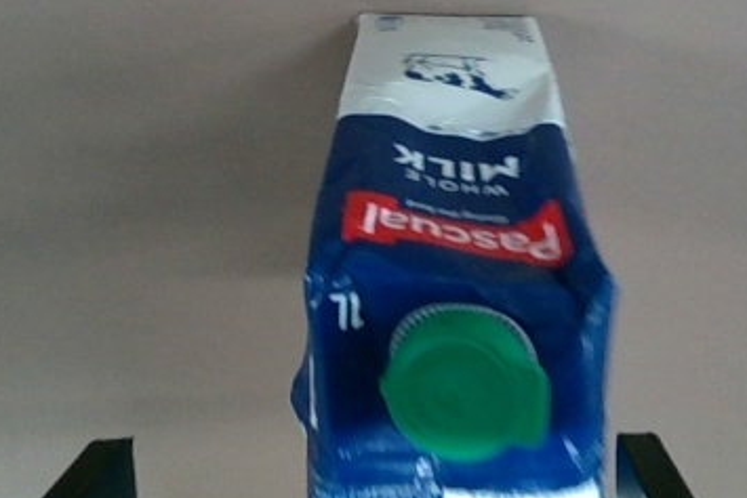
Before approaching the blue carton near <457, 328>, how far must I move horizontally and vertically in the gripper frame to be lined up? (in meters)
Right: 0.017 meters / up: 0.021 meters.

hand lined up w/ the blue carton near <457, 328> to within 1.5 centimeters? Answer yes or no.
No.

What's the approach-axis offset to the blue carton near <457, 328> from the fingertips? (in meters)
0.012 meters.

